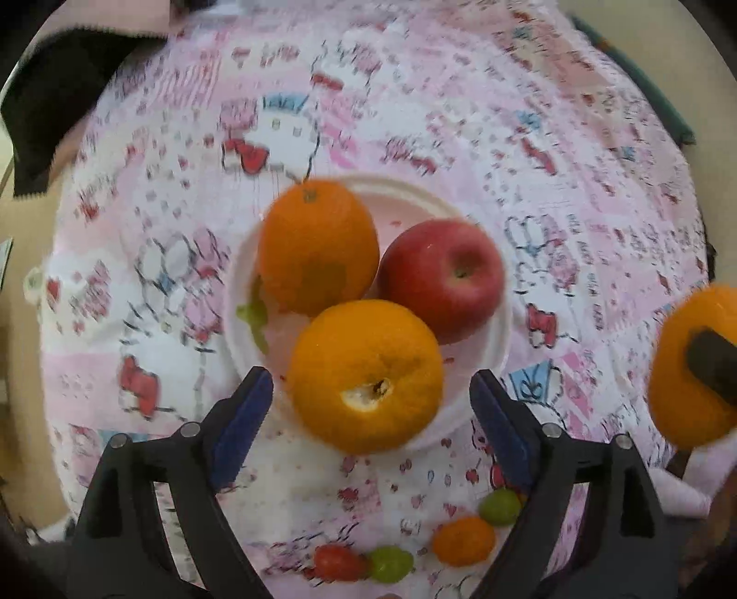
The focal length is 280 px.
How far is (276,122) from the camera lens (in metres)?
0.232

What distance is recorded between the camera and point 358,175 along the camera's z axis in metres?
0.208

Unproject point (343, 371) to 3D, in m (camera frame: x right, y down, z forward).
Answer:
(-0.011, 0.031, 0.113)

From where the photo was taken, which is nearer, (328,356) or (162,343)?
(328,356)

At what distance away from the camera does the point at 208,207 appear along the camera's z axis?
0.192 metres

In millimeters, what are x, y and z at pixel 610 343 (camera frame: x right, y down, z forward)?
(268, 54, 229)

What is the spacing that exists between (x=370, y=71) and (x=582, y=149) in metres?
0.361

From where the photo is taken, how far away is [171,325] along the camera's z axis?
163 mm

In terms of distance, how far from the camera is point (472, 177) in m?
0.256

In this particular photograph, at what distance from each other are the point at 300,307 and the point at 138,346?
0.131 metres

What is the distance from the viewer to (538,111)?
12.89 inches

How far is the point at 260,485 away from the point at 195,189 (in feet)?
0.758

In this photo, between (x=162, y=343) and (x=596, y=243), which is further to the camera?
(x=596, y=243)

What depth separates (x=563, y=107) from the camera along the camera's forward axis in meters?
0.370

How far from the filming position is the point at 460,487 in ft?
0.565

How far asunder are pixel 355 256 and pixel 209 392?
12.6 centimetres

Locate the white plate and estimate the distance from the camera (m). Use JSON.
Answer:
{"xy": [493, 341], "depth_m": 0.192}

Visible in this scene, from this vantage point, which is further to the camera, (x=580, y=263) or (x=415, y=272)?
(x=580, y=263)
